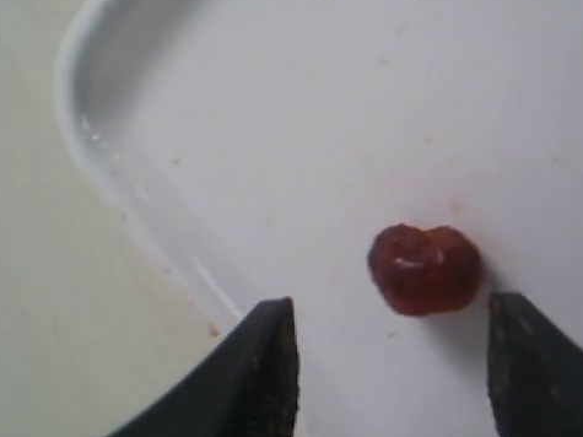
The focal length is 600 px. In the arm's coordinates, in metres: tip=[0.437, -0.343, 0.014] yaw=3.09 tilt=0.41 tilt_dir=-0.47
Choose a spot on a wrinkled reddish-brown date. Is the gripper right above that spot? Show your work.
Wrinkled reddish-brown date: pixel (426, 271)
Spot straight below the gripper: (408, 319)
Error right in the picture: about 0.004 m
Error up in the picture: about 0.012 m
Picture right, in the arm's axes = (cos(yaw), sin(yaw)) = (cos(3.09), sin(3.09)) = (-0.999, 0.052)
Picture up, in the arm's axes = (-sin(yaw), cos(yaw)) = (-0.052, -0.999)
Move = error right * picture right + error up * picture up = 0.004 * (-0.999, 0.052) + 0.012 * (-0.052, -0.999) = (-0.005, -0.012) m
Target = tip + move = (0.437, -0.343) + (-0.005, -0.012) = (0.432, -0.355) m
Length of the move = sqrt((-0.005)^2 + (-0.012)^2) = 0.013 m
Lined up (within 0.02 m)? 0.013 < 0.02, so yes
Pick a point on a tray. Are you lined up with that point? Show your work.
Tray: pixel (287, 85)
Spot straight below the gripper: (408, 319)
Error right in the picture: about -0.038 m
Error up in the picture: about 0.049 m
Picture right, in the arm's axes = (cos(yaw), sin(yaw)) = (cos(3.09), sin(3.09)) = (-0.999, 0.052)
Picture up, in the arm's axes = (-sin(yaw), cos(yaw)) = (-0.052, -0.999)
Move = error right * picture right + error up * picture up = -0.038 * (-0.999, 0.052) + 0.049 * (-0.052, -0.999) = (0.035, -0.051) m
Target = tip + move = (0.437, -0.343) + (0.035, -0.051) = (0.472, -0.394) m
Length of the move = sqrt(0.035^2 + (-0.051)^2) = 0.062 m
Lined up (within 0.02 m)? 0.062 >= 0.02, so no
